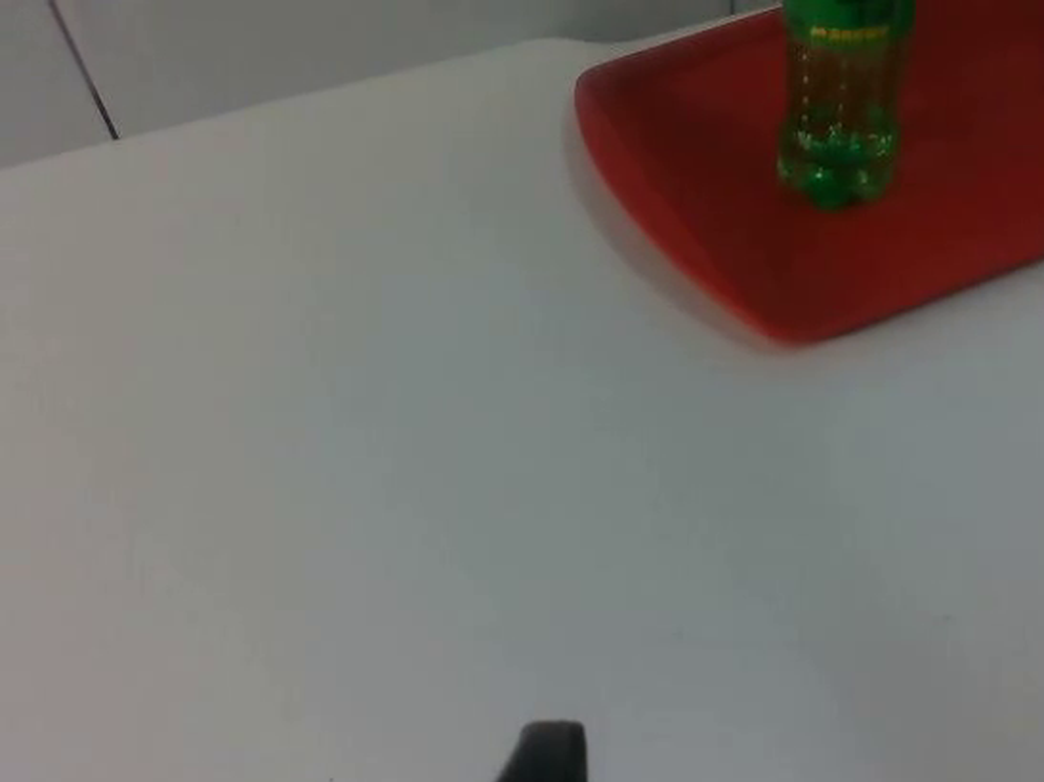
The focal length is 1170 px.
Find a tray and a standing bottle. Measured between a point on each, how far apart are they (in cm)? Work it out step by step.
Tray: at (764, 287), depth ~ 57.2 cm
Standing bottle: at (840, 98), depth ~ 56.9 cm
Offset in the image plane ~ 9.7 cm
Depth offset = 57.2 - 56.9 = 0.3 cm
Distance = sqrt(offset in the image plane**2 + depth offset**2) = sqrt(9.7**2 + 0.3**2) = 9.7 cm
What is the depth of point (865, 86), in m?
0.563
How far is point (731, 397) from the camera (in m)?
0.539
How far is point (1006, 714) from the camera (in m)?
0.429
